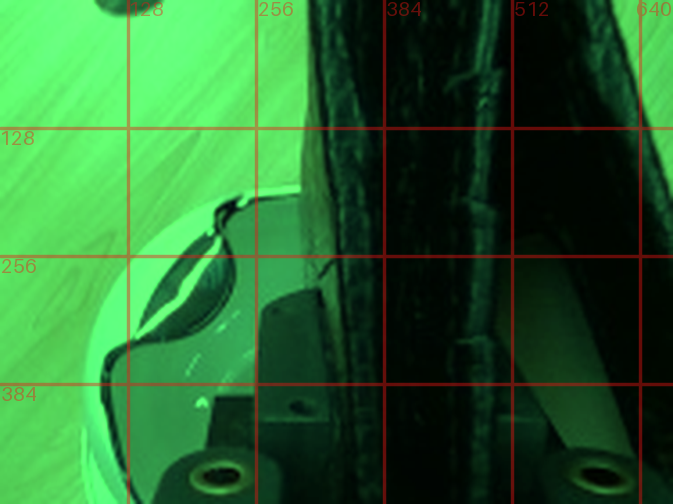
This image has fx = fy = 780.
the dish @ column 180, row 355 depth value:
23 centimetres.
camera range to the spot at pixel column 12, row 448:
34 centimetres.
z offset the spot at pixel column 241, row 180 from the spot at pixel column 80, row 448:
6 centimetres.
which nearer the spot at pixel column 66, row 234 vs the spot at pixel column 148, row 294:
The spot at pixel column 148, row 294.
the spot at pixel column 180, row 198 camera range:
39 centimetres.
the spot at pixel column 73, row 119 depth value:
42 centimetres.
